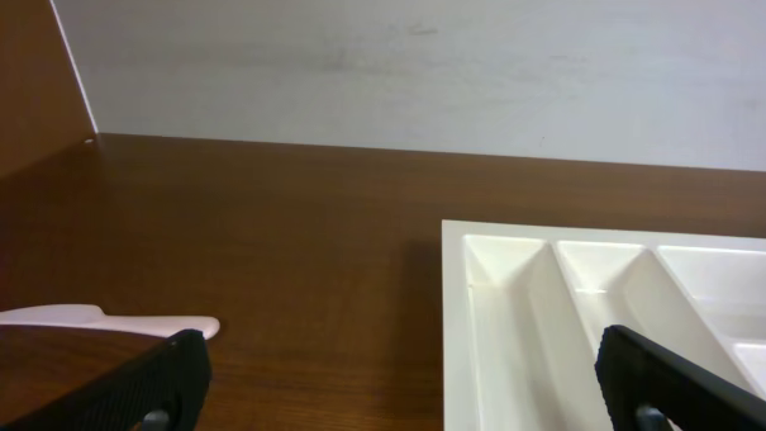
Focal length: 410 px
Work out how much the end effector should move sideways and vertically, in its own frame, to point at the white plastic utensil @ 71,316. The alignment correction needed for the white plastic utensil @ 71,316 in the gripper's frame is 0.264 metres left and 0.148 metres down.
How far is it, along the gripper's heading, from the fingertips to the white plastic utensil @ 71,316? In the gripper's forward direction, the gap from the tips to the white plastic utensil @ 71,316 measures 0.177 metres.
